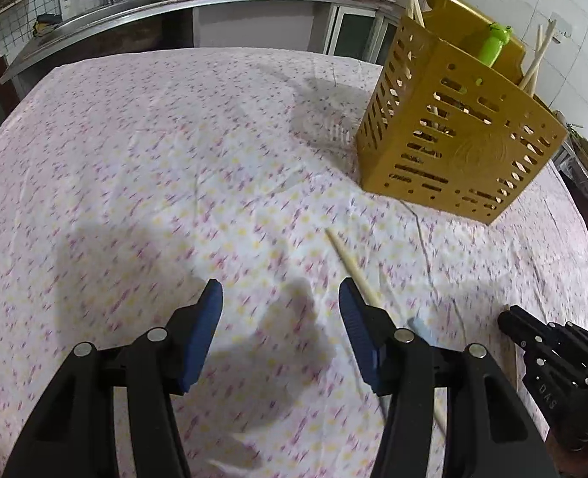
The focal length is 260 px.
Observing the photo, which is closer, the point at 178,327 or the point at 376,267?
the point at 178,327

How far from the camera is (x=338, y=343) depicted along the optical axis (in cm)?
14.1

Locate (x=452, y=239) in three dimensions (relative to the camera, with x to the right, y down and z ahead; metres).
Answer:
(0.132, 0.003, 0.191)

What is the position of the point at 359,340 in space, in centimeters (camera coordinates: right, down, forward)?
(2.4, 3.8, 9.1)

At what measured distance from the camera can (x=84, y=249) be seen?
0.435 ft

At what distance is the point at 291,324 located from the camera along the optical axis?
14.2 centimetres

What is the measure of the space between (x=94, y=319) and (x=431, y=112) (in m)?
0.237

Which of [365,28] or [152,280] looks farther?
[365,28]

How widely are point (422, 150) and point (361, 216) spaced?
6.5 cm

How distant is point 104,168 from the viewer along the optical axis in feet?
0.538

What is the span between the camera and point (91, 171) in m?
0.160

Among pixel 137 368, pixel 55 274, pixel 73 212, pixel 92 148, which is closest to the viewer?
pixel 137 368

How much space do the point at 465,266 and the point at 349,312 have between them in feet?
0.458

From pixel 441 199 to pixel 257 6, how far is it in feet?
3.076

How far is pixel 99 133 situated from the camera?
18.0cm

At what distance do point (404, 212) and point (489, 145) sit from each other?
8.7cm

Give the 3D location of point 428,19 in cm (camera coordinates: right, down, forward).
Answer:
(10.7, -16.3, 12.8)

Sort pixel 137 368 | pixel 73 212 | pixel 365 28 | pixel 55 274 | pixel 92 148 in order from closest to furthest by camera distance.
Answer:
pixel 137 368, pixel 55 274, pixel 73 212, pixel 92 148, pixel 365 28

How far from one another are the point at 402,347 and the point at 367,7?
4.488 ft

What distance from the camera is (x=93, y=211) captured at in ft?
0.480

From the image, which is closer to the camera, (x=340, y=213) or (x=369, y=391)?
(x=369, y=391)

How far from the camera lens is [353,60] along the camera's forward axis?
329 mm

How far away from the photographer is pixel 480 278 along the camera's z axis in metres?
0.181
